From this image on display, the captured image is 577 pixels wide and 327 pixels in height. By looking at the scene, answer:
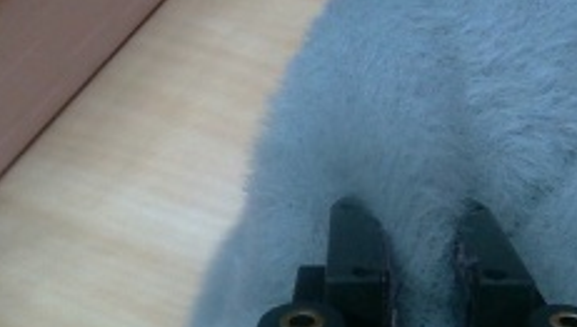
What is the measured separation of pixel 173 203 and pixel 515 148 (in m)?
0.183

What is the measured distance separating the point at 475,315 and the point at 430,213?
0.026 meters

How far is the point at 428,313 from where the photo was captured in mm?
90

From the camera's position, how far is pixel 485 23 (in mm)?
124

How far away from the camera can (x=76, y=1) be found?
0.300 metres

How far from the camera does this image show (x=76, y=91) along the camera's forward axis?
0.317 metres

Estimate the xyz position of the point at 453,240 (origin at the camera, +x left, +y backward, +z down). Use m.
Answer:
(-0.030, -0.094, 0.014)

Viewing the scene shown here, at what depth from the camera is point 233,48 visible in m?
0.324

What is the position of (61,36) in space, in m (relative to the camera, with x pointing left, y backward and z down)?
(0.114, -0.298, -0.064)

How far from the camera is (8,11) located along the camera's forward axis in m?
0.268

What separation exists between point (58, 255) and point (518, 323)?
229 millimetres

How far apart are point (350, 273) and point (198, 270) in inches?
6.64

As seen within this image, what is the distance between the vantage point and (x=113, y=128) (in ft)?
0.987

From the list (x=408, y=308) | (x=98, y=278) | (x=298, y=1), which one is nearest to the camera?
(x=408, y=308)

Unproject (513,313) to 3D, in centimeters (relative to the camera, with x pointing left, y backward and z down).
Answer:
(-3.2, -7.2, 2.1)

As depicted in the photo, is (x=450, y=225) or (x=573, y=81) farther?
(x=573, y=81)

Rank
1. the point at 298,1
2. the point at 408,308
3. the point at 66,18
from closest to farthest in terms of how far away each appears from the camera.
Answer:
the point at 408,308, the point at 66,18, the point at 298,1

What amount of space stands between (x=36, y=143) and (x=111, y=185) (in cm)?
5.8

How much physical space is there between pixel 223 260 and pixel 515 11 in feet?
0.520

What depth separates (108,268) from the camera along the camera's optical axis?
9.73 inches

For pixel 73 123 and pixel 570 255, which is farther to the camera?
pixel 73 123

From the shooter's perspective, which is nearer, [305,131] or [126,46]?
[305,131]

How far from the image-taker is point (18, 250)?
262 millimetres
